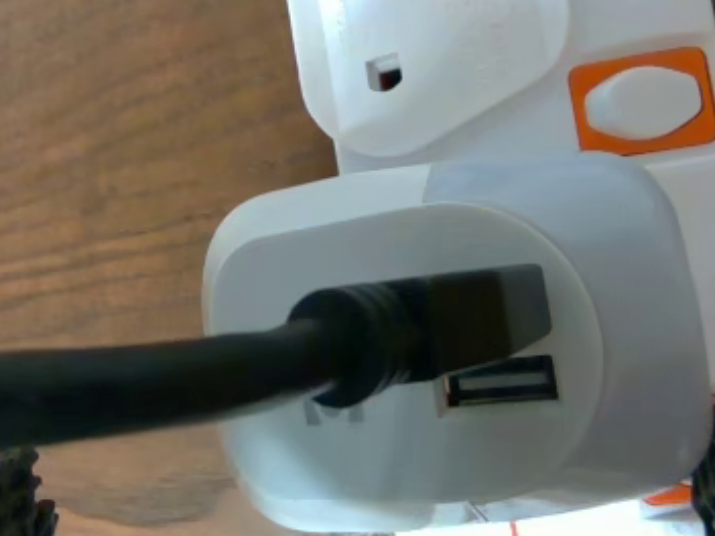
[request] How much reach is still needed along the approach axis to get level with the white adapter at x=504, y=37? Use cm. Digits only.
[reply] 3.9
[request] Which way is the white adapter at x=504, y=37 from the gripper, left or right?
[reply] right
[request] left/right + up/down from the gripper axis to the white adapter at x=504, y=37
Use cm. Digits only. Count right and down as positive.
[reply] 2.7, -5.7
